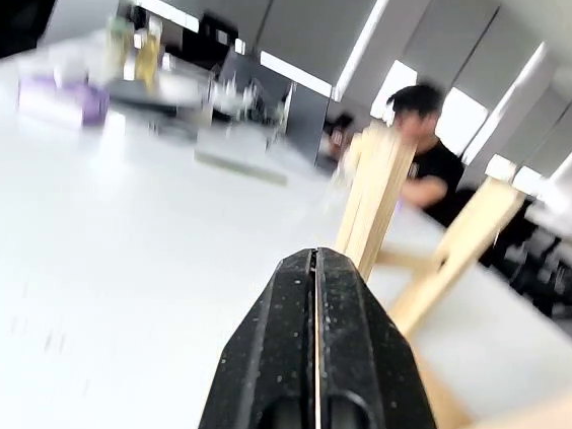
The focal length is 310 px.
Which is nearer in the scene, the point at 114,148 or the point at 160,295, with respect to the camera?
the point at 160,295

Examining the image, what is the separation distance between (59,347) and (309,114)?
36.13 inches

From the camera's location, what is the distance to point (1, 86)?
572 millimetres

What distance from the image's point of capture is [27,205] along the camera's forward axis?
33.9 centimetres

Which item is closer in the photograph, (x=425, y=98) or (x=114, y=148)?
(x=114, y=148)

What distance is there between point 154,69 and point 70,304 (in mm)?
1035

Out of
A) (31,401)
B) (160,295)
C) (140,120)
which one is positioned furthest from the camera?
(140,120)

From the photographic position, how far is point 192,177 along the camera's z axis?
1.816 feet

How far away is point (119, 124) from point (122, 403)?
570mm

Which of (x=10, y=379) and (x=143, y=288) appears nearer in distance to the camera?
(x=10, y=379)

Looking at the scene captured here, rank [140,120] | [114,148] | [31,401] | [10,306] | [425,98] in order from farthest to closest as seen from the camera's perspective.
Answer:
1. [425,98]
2. [140,120]
3. [114,148]
4. [10,306]
5. [31,401]

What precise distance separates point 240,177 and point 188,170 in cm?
11.1

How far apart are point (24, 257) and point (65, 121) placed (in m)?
0.35

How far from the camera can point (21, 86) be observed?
20.38 inches

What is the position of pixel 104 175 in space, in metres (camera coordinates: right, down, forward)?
(-0.247, -0.051, 0.448)

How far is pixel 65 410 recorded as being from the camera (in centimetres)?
19.2

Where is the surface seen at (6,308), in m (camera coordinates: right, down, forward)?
(-0.206, 0.070, 0.237)

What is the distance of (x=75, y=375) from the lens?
0.21 m

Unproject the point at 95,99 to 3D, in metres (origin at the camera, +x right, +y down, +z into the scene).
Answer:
(-0.323, -0.194, 0.568)

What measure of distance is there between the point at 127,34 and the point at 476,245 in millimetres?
1188

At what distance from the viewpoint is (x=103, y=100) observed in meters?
0.59

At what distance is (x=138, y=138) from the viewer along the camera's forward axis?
615 millimetres

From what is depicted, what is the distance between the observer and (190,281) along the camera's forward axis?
0.33 metres
